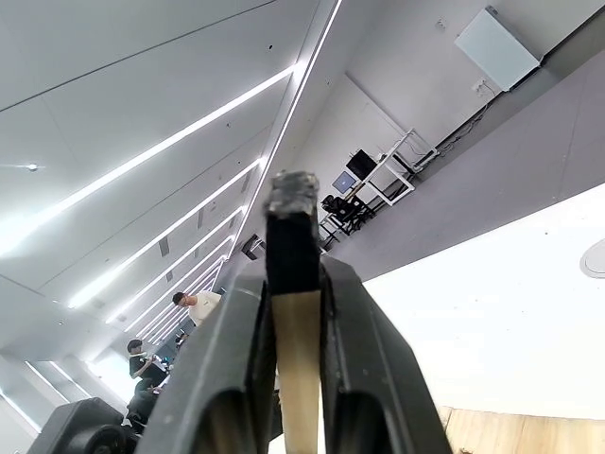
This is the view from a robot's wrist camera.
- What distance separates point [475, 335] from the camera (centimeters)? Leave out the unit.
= 33.0
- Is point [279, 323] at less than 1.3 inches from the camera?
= No
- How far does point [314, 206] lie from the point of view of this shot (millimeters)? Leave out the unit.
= 71
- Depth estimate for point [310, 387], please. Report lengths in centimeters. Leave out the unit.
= 8.4
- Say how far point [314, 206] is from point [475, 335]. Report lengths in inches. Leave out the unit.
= 13.6
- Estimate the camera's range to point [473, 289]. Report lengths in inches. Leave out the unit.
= 15.4
